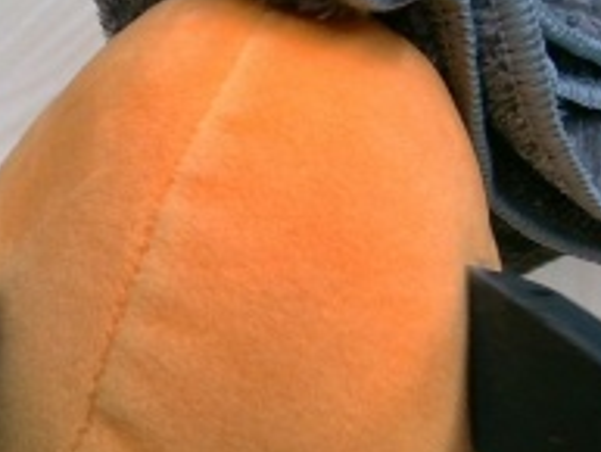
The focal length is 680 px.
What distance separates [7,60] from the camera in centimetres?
28.6

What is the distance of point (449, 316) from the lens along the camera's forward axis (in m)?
0.091

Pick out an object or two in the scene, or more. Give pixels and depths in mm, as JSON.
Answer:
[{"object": "ball", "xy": [235, 360], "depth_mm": 75}, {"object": "cloth", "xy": [499, 63], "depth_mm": 138}]

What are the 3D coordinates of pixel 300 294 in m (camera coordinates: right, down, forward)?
(0.000, 0.008, 0.079)

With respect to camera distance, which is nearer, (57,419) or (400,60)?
(57,419)

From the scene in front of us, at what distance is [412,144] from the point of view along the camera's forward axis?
0.310 ft

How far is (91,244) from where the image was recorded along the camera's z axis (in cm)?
7.8

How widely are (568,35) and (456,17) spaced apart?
0.047 m

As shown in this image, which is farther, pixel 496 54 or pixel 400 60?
pixel 496 54

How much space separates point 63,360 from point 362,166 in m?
0.043

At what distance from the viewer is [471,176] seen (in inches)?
4.18

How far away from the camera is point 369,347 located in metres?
0.081

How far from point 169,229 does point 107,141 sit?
16 millimetres

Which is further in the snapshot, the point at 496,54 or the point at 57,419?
the point at 496,54

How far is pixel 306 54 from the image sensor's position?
0.331 feet

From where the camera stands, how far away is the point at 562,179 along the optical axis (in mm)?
150

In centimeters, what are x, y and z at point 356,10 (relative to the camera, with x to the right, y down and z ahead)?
(0.8, -3.4, 11.4)

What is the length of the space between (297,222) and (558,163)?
8.3 centimetres
